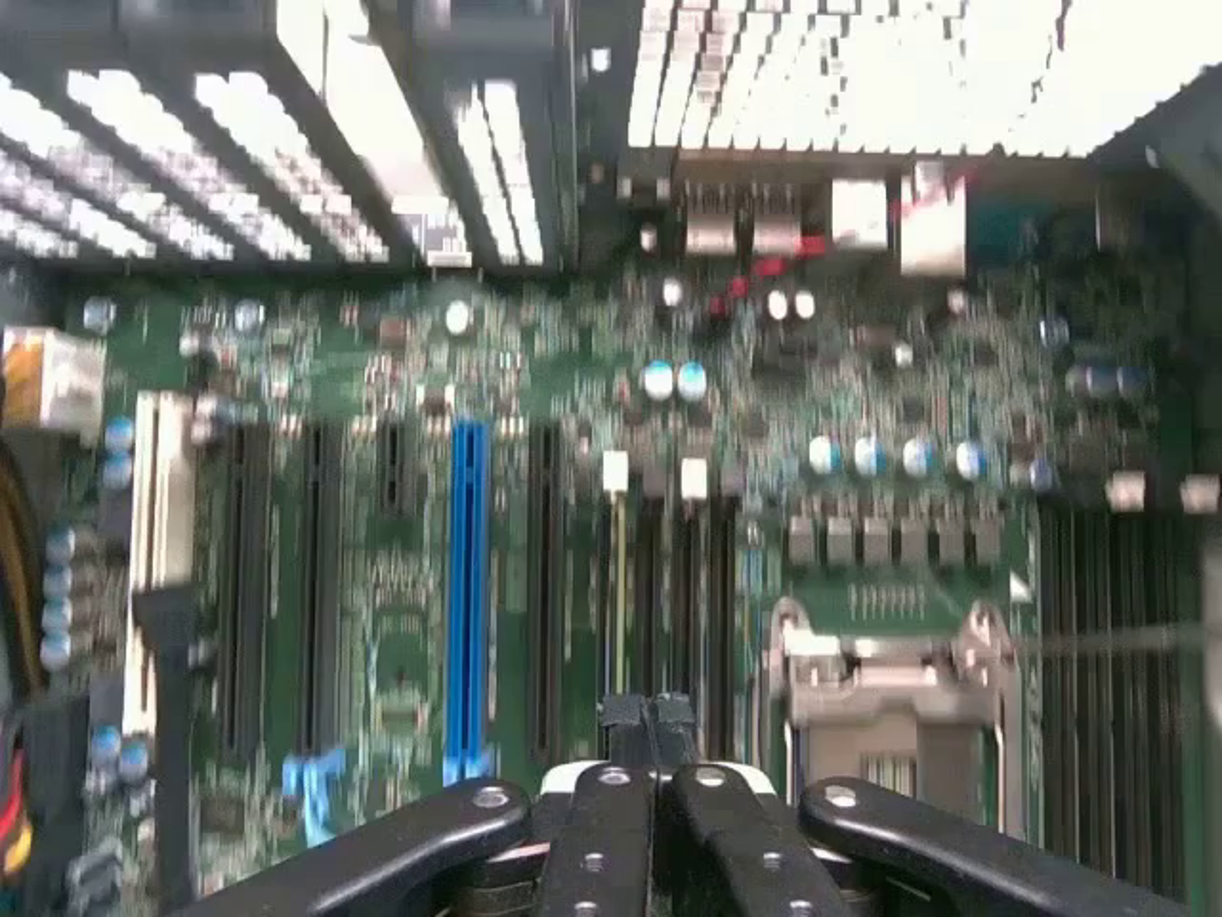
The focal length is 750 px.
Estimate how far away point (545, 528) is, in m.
0.205
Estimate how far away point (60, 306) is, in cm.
21.0
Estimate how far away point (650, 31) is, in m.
0.137
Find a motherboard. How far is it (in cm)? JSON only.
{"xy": [464, 507], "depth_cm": 20.3}
